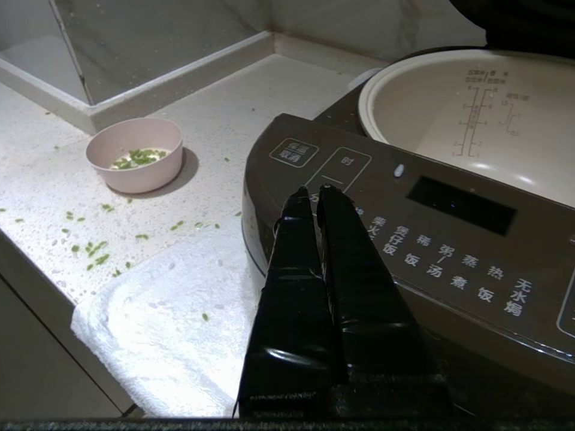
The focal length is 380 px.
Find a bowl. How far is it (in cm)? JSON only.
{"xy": [135, 154], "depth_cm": 53.2}
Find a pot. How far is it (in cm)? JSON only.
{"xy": [533, 131], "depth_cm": 37.4}
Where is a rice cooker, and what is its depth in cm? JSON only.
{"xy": [444, 240], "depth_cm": 15.2}
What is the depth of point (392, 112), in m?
0.34
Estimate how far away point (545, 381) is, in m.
0.12
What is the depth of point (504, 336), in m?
0.13
